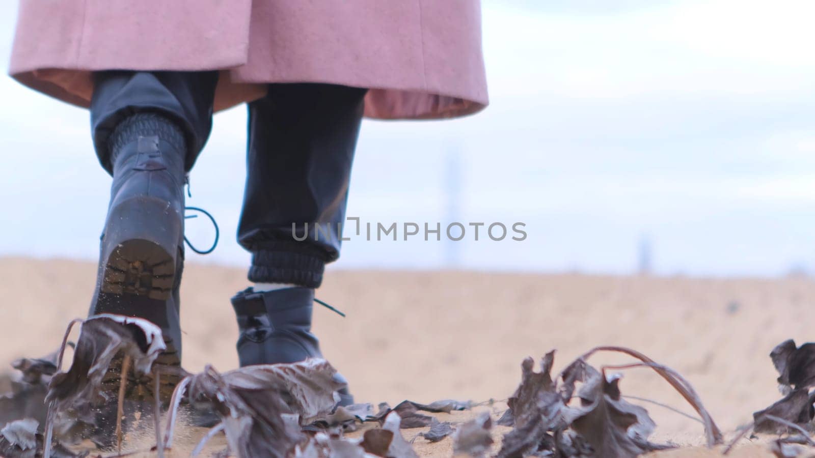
Seen from the camera, the black leather boot @ (144,227) lies at a depth of 3.9 feet.
Comparing how far the elasticated pant cuff @ (287,268) and the dry leaf @ (293,385) are from the camera, the nearer is the dry leaf.
The distance from the camera to the spot at (263,264) minus the distance to the spot at (146,103) comes out to 0.8 feet.
In camera coordinates, the spot at (307,8) has a depth of 4.7 feet.
Along the camera's viewing axis, the spot at (131,95) is 4.3 feet out.
